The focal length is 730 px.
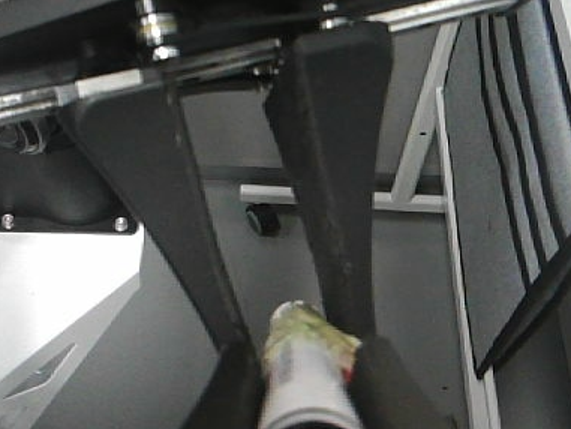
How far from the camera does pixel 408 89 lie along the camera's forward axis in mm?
1074

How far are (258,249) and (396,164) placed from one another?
29.2 cm

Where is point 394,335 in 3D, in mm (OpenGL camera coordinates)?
(184, -202, -1231)

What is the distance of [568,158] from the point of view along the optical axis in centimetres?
53.7

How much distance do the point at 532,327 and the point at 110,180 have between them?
56.1 cm

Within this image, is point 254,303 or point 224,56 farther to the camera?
point 254,303

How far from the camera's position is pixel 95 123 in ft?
0.448

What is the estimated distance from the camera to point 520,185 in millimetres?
623

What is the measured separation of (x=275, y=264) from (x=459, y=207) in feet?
1.690

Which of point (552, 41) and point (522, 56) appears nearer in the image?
point (552, 41)

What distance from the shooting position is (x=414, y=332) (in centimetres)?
123.5

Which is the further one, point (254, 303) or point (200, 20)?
point (254, 303)

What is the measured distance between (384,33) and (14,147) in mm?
311

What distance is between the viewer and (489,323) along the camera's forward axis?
0.708m

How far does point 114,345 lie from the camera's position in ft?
3.947

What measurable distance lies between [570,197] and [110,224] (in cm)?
32.5

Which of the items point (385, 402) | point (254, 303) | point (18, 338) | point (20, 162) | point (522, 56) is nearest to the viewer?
point (385, 402)

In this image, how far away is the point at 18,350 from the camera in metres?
0.467

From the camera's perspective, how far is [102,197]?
0.460 m

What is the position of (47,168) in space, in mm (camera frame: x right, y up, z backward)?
(-136, 26, -424)

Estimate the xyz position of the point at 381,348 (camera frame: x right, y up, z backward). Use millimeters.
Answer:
(14, -20, -109)

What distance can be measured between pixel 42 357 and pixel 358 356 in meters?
0.410

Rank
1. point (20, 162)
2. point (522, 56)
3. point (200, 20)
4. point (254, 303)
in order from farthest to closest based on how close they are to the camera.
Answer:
1. point (254, 303)
2. point (522, 56)
3. point (20, 162)
4. point (200, 20)
